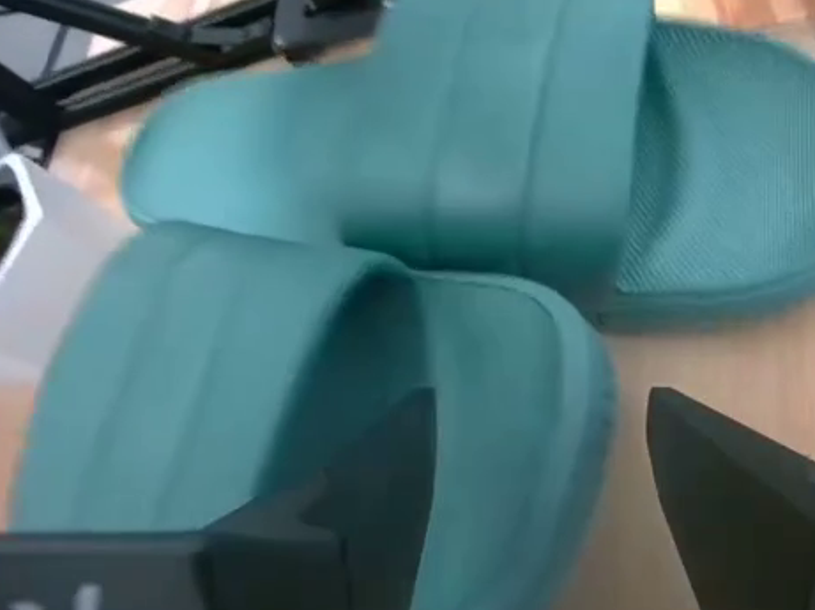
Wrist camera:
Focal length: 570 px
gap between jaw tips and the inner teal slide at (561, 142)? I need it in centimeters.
6.8

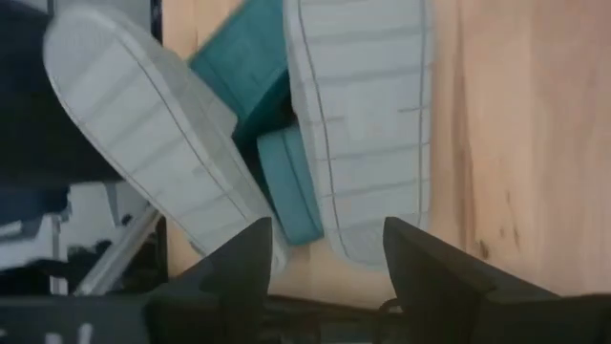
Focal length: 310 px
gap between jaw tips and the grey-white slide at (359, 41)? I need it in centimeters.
13.2

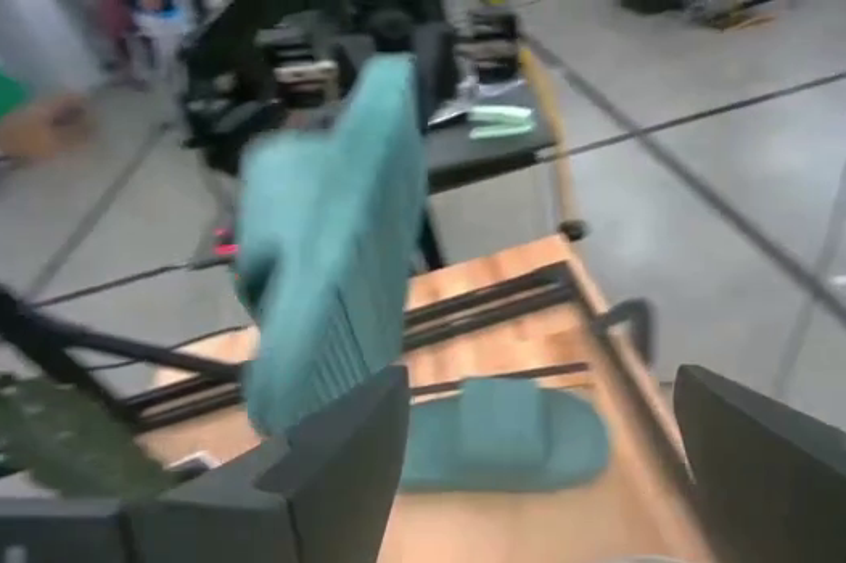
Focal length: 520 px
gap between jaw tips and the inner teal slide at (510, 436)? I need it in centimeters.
36.0

